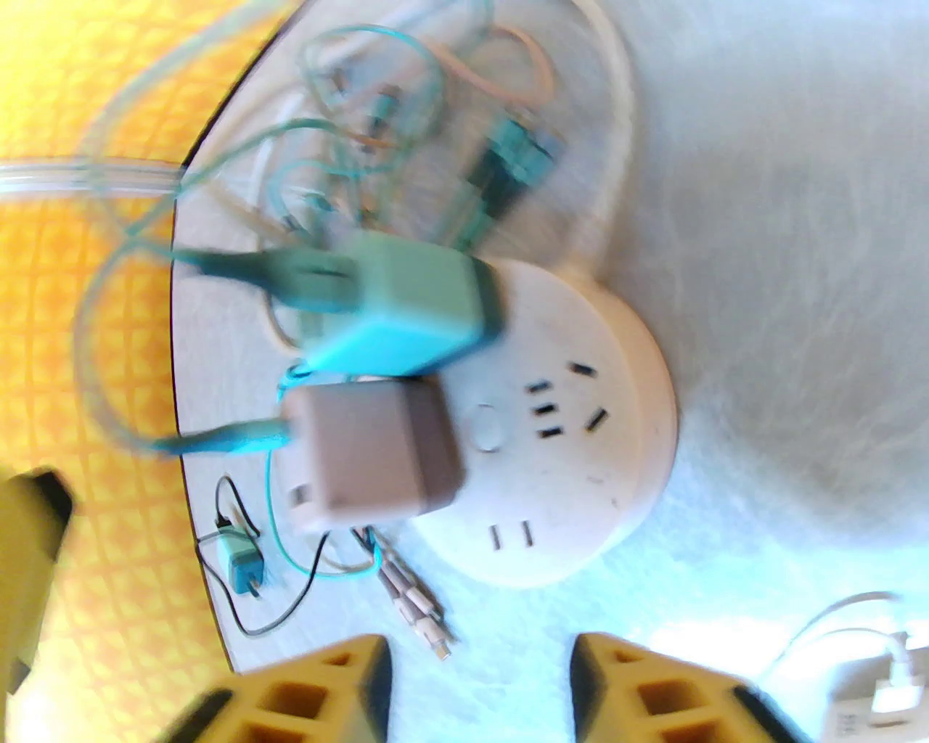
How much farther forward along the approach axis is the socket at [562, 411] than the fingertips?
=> It's 2.1 in.
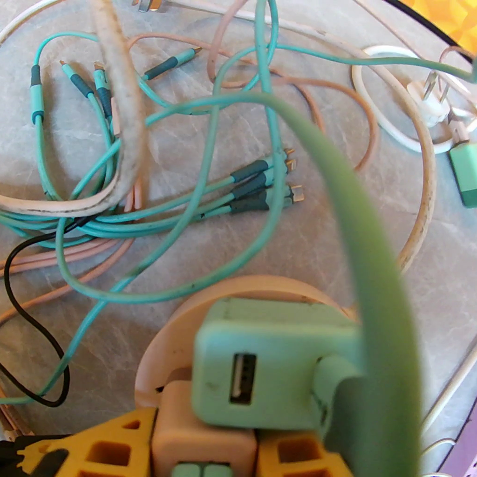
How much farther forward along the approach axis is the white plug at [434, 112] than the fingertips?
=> It's 4.0 in.
